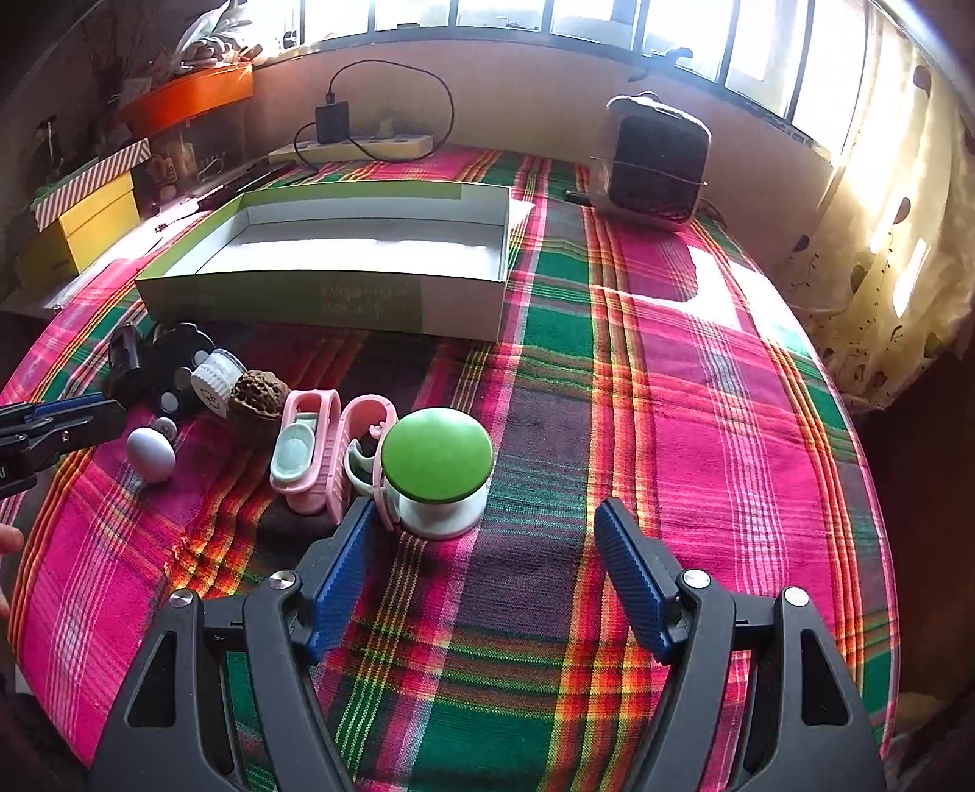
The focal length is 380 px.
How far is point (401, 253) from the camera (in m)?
0.238
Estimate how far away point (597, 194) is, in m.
0.314
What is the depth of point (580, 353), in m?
0.189
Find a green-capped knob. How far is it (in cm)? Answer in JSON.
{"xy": [438, 455], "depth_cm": 10.9}
